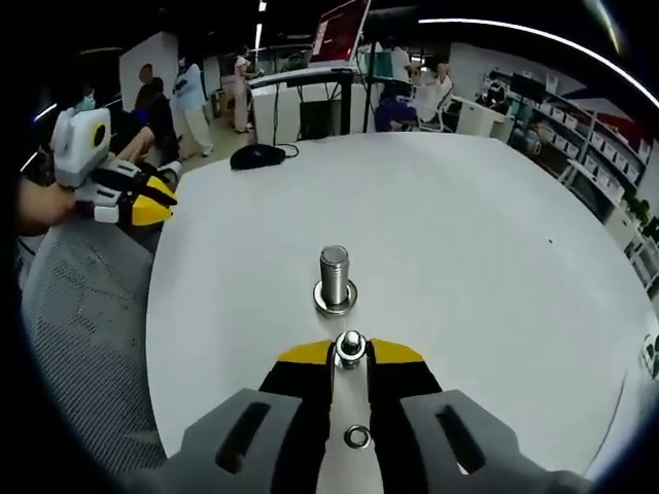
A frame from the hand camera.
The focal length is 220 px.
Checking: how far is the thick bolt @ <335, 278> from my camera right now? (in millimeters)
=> It's roughly 143 millimeters from the lens.
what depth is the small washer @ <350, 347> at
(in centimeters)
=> About 11.8 centimeters from the camera.
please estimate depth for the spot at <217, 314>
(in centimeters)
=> The camera is 17.0 centimeters from the spot at <217, 314>.
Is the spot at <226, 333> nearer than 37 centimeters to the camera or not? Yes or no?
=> yes
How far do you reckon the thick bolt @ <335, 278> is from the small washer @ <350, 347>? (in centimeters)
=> Roughly 4.7 centimeters in a straight line.
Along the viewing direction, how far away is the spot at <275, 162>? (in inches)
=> Roughly 14.6 inches.
